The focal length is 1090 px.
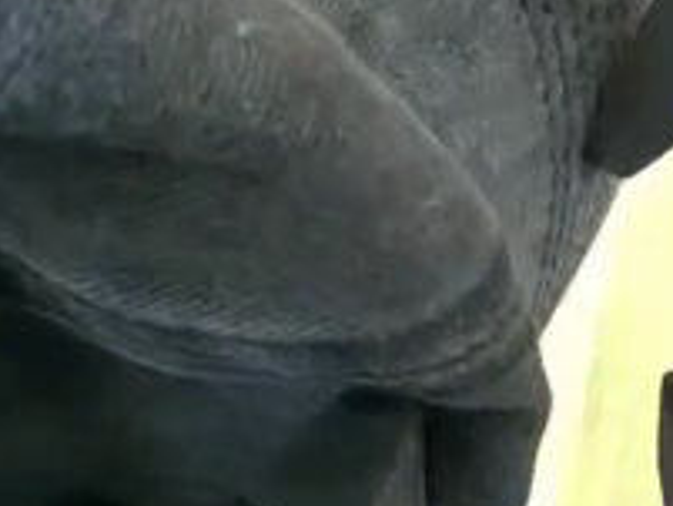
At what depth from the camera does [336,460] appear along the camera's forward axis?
8.2cm

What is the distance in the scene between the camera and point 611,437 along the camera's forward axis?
217mm

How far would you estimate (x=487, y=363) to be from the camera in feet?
0.336

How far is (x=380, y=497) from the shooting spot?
0.076 meters
